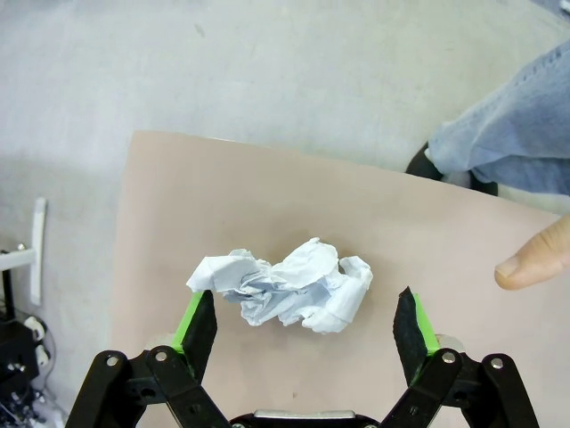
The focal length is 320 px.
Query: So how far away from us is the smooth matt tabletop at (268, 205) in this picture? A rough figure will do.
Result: 0.18 m.
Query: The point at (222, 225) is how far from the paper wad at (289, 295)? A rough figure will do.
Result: 0.06 m.
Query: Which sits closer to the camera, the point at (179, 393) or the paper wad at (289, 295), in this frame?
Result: The point at (179, 393).
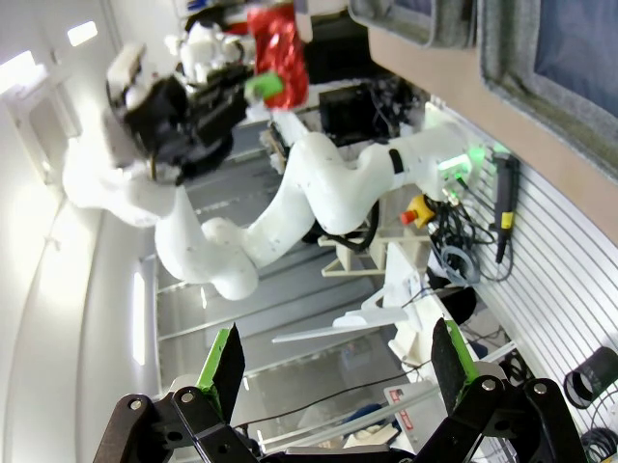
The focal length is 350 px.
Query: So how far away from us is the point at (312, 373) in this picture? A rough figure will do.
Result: 3.03 m.
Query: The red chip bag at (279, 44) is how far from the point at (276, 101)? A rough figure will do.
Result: 0.07 m.
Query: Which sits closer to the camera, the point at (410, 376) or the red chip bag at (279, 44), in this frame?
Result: The red chip bag at (279, 44).
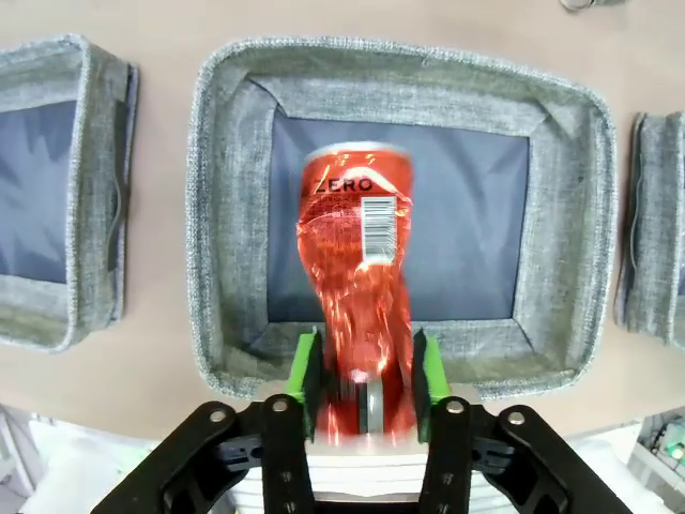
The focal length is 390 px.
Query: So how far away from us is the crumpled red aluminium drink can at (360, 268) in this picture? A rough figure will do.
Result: 0.13 m.
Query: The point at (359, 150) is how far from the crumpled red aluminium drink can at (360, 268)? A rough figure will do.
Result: 0.04 m.
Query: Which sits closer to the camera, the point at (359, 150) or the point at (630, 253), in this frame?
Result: The point at (359, 150).
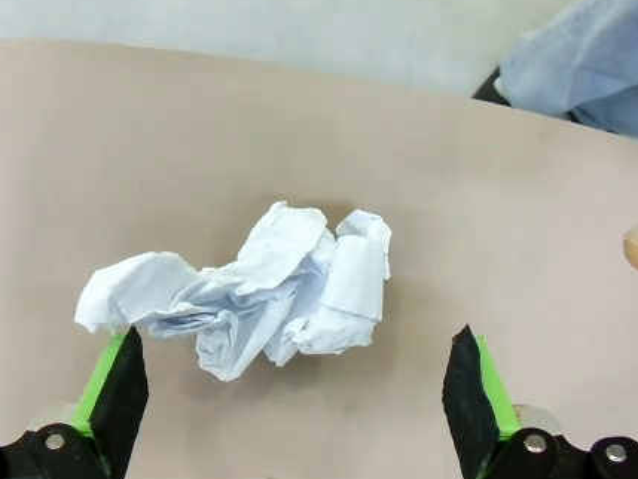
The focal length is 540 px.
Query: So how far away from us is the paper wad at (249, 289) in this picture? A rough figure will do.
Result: 0.15 m.
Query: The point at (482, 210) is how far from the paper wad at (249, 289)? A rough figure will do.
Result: 0.08 m.
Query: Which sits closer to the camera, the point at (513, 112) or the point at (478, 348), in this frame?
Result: The point at (478, 348).
